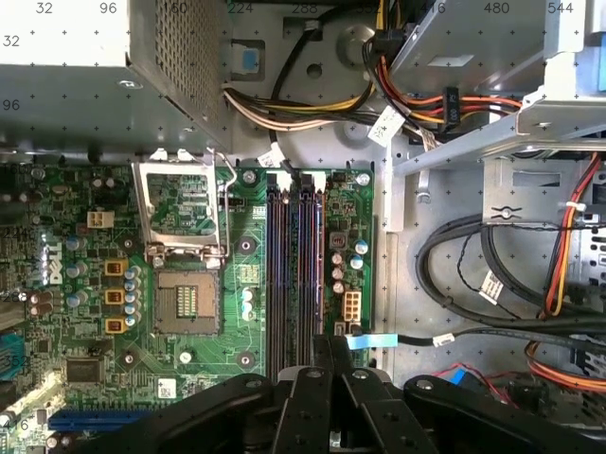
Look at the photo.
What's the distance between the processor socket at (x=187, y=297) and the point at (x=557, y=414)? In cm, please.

24.5 centimeters

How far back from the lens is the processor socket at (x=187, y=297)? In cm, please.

23.8 centimeters

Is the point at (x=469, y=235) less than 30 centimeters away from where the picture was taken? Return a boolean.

true

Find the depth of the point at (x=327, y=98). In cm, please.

24.3 centimeters

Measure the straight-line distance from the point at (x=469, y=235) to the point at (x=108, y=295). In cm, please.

23.0 centimeters

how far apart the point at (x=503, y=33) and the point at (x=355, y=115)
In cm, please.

9.6 centimeters

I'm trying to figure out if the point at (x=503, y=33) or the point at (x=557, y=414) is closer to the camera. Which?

the point at (x=503, y=33)

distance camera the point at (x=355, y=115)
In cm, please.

23.3 centimeters

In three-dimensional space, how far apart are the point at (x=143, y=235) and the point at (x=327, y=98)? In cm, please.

14.6 centimeters

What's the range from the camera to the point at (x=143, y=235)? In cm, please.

23.5 centimeters

